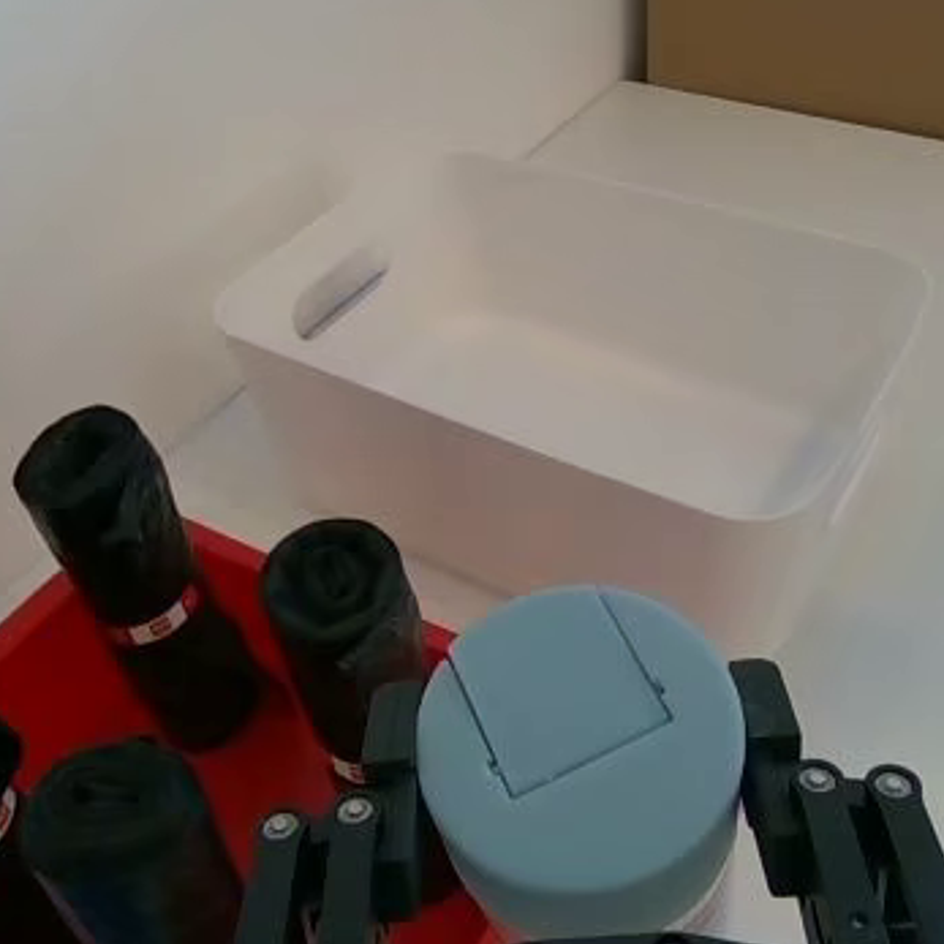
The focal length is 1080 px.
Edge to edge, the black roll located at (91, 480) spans 0.038 metres.
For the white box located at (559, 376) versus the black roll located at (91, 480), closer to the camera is the black roll.
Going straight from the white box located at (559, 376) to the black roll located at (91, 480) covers 0.317 metres.
